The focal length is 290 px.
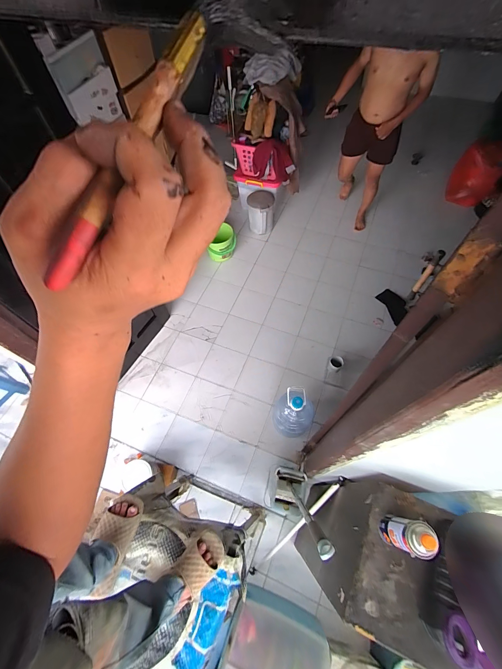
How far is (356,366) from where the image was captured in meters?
2.12

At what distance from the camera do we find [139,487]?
1.10 metres

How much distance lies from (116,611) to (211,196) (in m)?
0.81

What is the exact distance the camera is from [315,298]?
8.440 ft

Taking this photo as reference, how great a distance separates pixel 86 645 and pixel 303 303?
90.99 inches

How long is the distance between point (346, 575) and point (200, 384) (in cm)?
150.2

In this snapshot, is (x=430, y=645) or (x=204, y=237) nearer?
(x=204, y=237)

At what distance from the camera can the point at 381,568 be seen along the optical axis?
743 mm

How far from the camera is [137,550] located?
37.57 inches

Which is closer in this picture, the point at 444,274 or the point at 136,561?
the point at 444,274

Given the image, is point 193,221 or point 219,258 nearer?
point 193,221

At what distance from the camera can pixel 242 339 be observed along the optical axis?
7.718ft

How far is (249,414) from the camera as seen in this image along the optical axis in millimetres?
2056

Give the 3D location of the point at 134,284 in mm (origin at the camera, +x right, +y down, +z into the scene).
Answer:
(-50, -21, 125)

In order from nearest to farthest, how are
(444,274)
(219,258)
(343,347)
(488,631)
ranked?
(444,274) → (488,631) → (343,347) → (219,258)

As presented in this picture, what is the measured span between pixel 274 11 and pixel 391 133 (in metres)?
2.80

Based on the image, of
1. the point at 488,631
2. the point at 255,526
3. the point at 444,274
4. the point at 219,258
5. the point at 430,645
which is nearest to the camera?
the point at 444,274

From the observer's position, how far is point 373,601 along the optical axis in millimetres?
734

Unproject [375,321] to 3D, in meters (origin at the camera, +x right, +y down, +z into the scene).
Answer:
(1.021, -0.104, 2.399)

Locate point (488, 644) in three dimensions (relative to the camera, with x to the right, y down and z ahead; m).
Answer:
(0.438, 0.572, 0.542)

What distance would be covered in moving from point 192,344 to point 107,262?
2.27 meters

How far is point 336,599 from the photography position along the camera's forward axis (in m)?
0.79

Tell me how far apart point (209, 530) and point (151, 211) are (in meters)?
1.08
